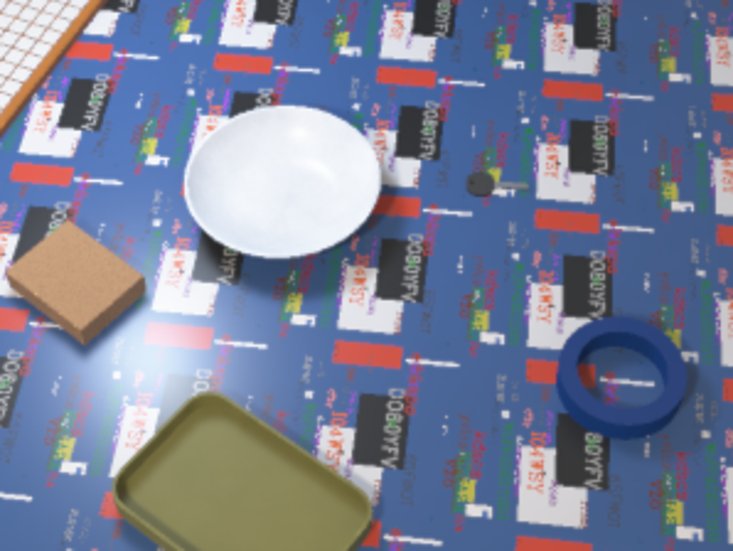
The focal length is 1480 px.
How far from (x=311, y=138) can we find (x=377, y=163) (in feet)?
0.269

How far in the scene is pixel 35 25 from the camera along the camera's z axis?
4.925 ft

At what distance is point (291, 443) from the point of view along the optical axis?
3.977 ft

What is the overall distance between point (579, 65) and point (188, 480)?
590mm

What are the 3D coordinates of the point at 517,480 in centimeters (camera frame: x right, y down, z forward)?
(12.3, 16.6, 121.5)

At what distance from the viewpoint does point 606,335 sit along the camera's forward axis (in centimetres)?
127.4

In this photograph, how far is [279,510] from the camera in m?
1.197

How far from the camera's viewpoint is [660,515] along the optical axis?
47.10 inches

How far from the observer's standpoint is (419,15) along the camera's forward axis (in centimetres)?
153.1

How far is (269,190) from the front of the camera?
138.9 cm

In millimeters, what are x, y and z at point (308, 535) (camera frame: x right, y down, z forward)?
(-46, 204, 1184)

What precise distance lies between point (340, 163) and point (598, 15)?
0.340 metres

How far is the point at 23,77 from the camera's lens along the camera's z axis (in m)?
1.459
